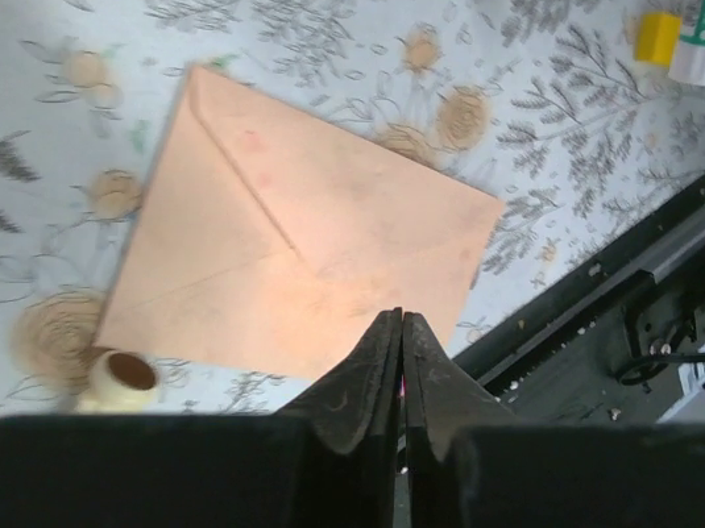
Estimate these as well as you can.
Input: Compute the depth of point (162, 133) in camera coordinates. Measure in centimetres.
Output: 21.5 centimetres
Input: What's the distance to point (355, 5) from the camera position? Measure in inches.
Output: 9.1 inches
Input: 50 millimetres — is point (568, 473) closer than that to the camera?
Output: Yes
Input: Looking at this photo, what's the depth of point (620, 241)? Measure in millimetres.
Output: 345 millimetres
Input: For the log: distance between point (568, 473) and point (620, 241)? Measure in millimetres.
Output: 352 millimetres
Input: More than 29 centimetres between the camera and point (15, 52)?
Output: No
